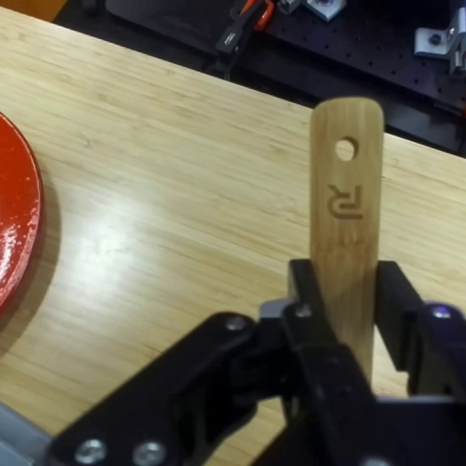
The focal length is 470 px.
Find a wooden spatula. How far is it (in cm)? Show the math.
Position in the image: (347, 118)
Endpoints: (310, 238), (378, 238)
Size in the image = 378 - 310 = 68 px
Physical size: about 2.2 cm
Distance from the camera = focal length * physical size / size in the image = 470 * 2.2 / 68 = 15.2 cm
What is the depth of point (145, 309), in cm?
33.6
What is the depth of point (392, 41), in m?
0.518
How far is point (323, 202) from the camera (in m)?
0.156
